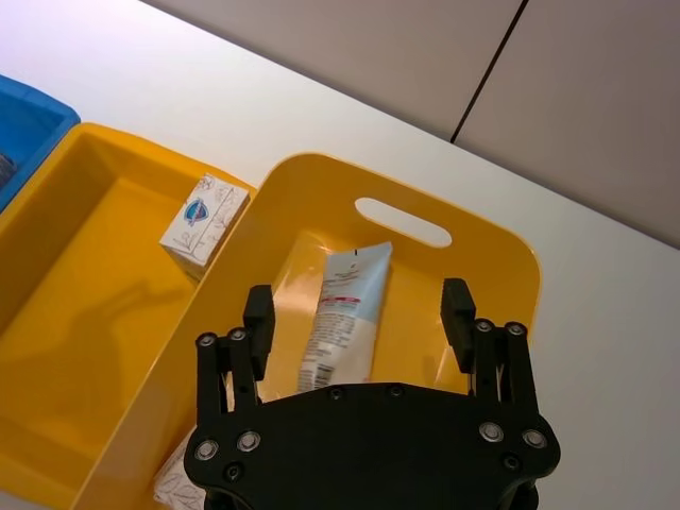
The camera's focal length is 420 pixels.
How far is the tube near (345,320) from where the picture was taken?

332 millimetres

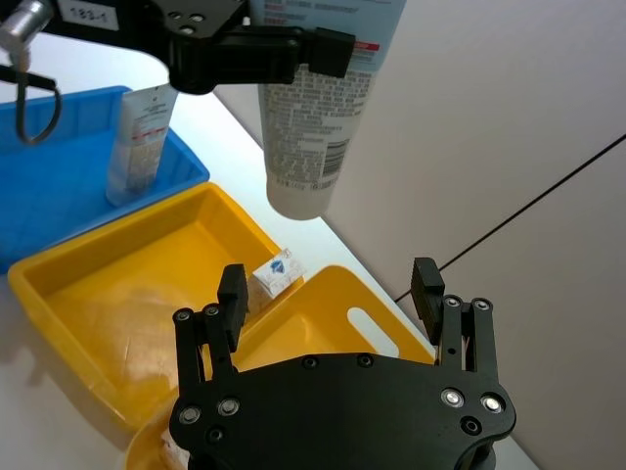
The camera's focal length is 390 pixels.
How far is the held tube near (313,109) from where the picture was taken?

186 millimetres

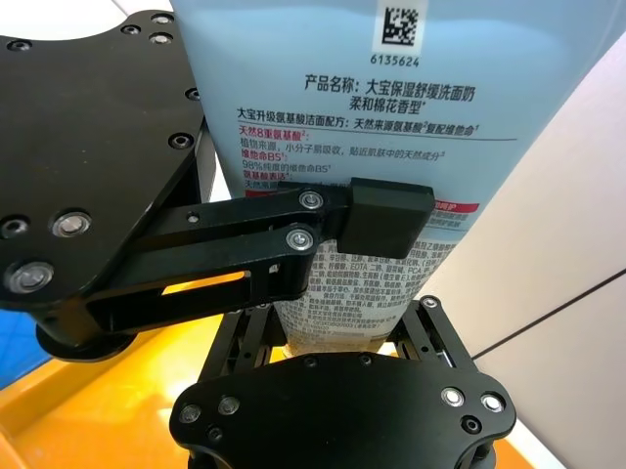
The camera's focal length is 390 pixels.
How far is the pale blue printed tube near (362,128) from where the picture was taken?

76 millimetres

